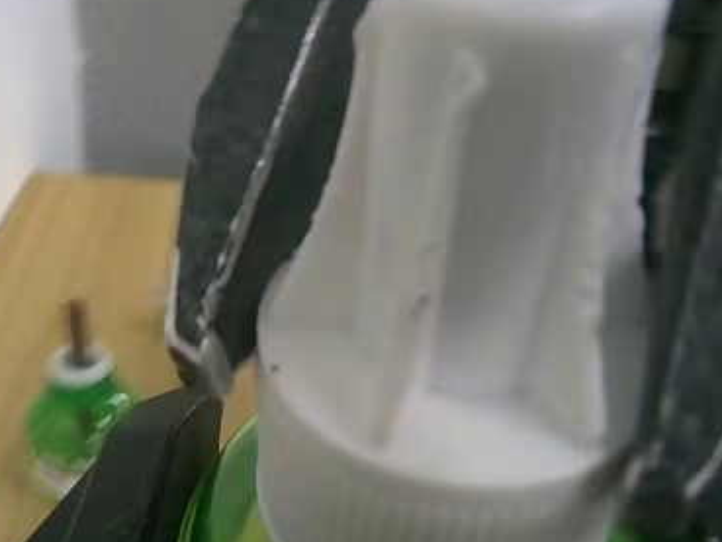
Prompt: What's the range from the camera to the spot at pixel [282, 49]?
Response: 2.5 inches

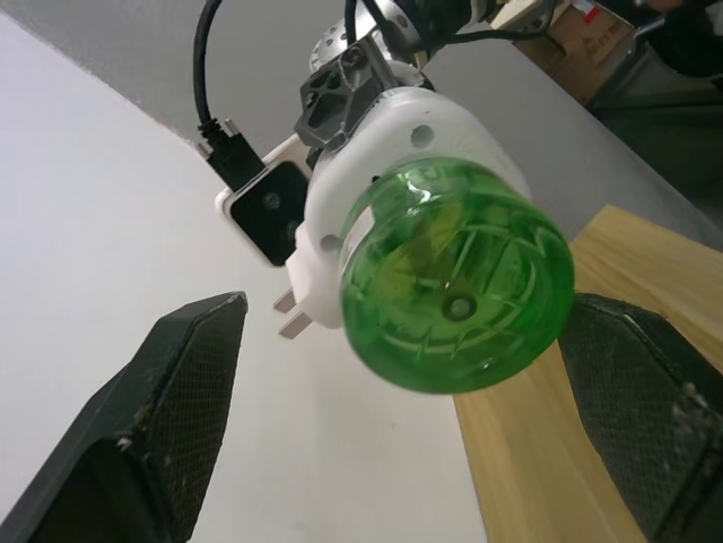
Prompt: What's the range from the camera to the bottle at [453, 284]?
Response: 3.3 inches

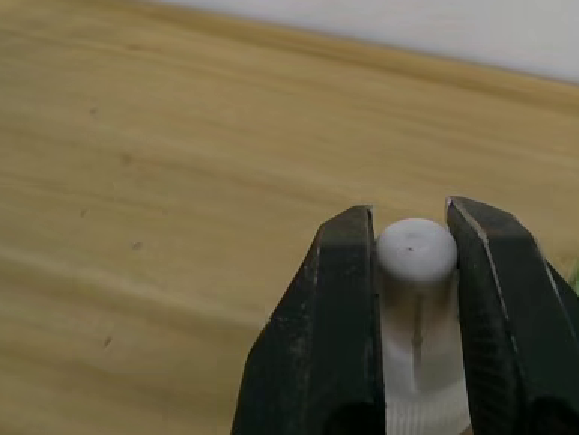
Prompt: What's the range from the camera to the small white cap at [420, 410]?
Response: 4.1 inches

